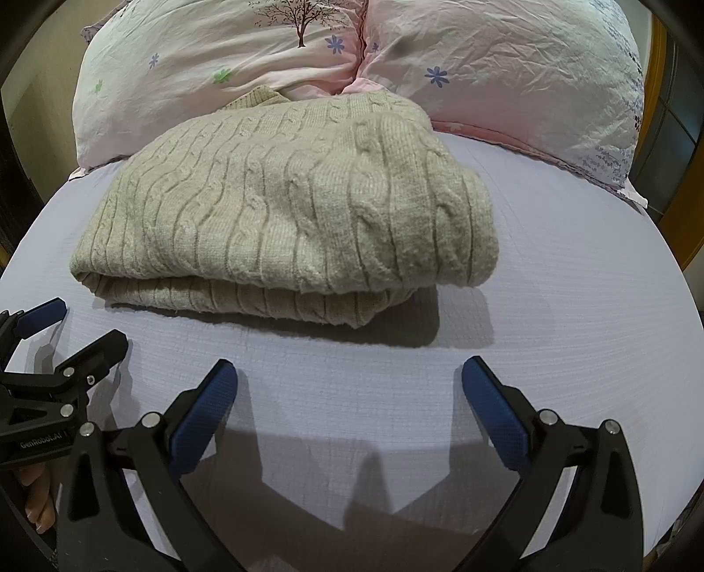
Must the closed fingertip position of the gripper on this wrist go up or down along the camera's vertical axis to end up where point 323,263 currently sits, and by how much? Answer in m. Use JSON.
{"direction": "up", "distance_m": 0.045}

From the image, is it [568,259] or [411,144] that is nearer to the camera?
[411,144]

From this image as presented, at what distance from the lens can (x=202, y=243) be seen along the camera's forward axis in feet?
0.271

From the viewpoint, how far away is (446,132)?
0.260 meters

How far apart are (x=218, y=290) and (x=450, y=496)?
120 millimetres

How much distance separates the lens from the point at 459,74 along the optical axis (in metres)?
0.193

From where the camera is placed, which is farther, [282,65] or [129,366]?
[282,65]

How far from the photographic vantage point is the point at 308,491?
7.4cm

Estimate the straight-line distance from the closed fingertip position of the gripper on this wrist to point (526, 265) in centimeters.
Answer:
12.0

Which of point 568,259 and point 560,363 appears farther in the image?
point 568,259

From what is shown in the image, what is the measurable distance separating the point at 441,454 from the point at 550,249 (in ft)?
0.507

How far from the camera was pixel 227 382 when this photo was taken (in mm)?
88

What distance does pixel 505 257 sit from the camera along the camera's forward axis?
0.468ft

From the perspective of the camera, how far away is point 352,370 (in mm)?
104

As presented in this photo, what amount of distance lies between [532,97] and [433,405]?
0.314m

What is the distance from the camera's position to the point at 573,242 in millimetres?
158

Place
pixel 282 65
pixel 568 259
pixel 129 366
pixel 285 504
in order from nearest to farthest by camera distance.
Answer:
1. pixel 285 504
2. pixel 129 366
3. pixel 568 259
4. pixel 282 65

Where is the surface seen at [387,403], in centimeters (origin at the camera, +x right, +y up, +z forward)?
(1.4, -4.3, 9.6)

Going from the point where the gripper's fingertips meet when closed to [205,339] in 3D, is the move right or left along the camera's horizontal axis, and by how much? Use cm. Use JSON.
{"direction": "left", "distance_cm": 6.6}

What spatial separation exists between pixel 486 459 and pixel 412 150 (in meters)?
0.112

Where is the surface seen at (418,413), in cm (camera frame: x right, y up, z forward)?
(2.6, -4.7, 9.3)

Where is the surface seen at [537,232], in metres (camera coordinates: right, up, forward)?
(0.136, 0.042, 0.160)

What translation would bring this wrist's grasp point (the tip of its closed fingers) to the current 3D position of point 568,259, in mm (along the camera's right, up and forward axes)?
(155, 58, 17)

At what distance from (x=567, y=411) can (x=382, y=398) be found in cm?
9.3

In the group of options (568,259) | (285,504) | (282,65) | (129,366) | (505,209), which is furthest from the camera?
(282,65)

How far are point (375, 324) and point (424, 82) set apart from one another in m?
0.260

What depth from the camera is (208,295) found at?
102 millimetres
